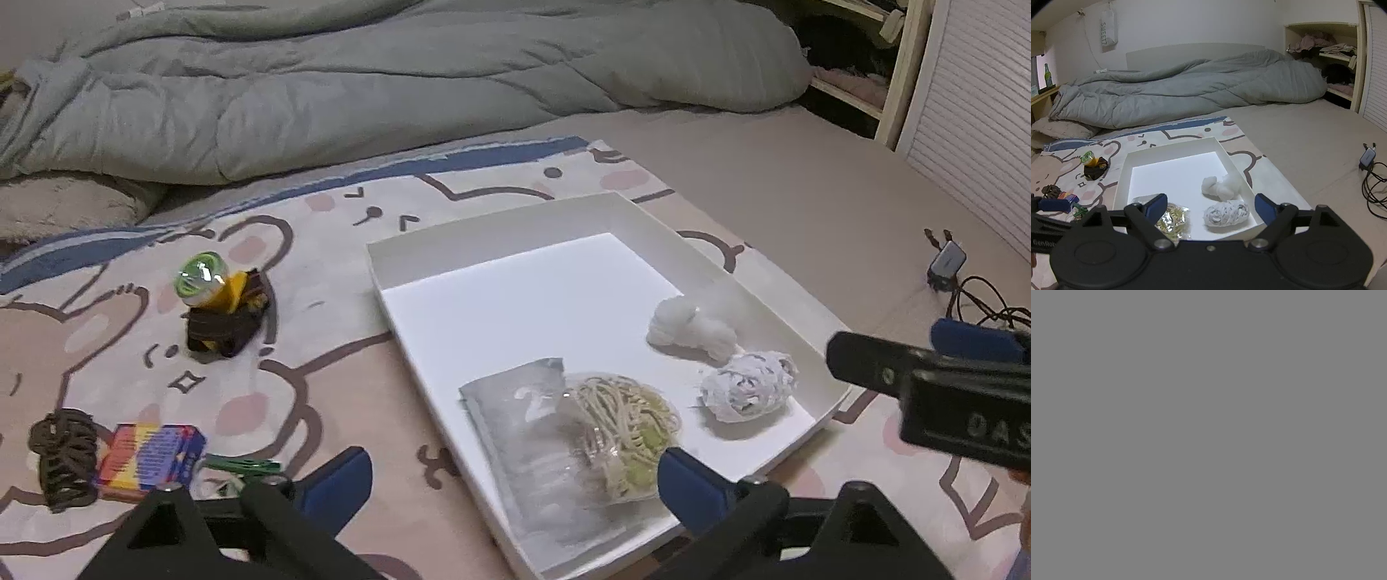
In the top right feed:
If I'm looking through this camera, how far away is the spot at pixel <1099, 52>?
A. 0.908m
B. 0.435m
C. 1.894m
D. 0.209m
A.
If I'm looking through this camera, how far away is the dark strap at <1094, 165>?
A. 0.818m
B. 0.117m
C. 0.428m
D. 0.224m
C.
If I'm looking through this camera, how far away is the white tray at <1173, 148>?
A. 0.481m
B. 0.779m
A.
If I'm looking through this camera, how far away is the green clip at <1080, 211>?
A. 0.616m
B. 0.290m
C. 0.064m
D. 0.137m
B.
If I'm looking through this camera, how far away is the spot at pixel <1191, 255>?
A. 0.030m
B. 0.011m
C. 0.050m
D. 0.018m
C.
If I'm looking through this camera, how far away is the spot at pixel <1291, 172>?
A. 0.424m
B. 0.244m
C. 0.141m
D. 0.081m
A.
